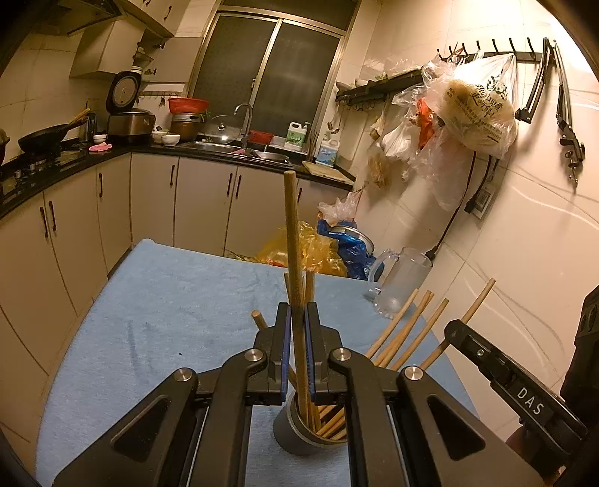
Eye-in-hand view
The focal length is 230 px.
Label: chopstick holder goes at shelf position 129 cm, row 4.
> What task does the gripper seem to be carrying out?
It seems to be picking up a wooden stick from, or placing it into, a container of sticks.
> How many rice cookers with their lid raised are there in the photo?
There is one rice cooker with its lid raised.
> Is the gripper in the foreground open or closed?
Nearly closed, around a stick
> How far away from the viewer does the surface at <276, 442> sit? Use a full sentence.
The camera sees the surface at <276, 442> at a depth of 0.205 m.
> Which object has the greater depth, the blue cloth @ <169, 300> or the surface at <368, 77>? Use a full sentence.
Comparing the blue cloth @ <169, 300> with the surface at <368, 77>, the object at greater depth is the surface at <368, 77>.
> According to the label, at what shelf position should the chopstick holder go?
The chopstick holder should go at shelf position 129 cm.
